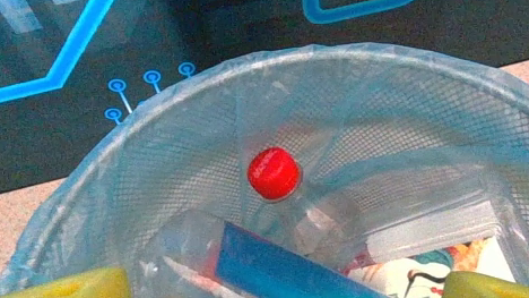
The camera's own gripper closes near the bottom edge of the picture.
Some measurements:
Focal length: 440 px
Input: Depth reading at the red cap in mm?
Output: About 263 mm.
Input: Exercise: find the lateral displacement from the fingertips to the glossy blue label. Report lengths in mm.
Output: Roughly 5 mm right for the glossy blue label.
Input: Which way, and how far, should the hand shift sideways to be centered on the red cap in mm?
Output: Just about 6 mm left.
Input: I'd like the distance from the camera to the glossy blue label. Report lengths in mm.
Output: The glossy blue label sits about 187 mm away.
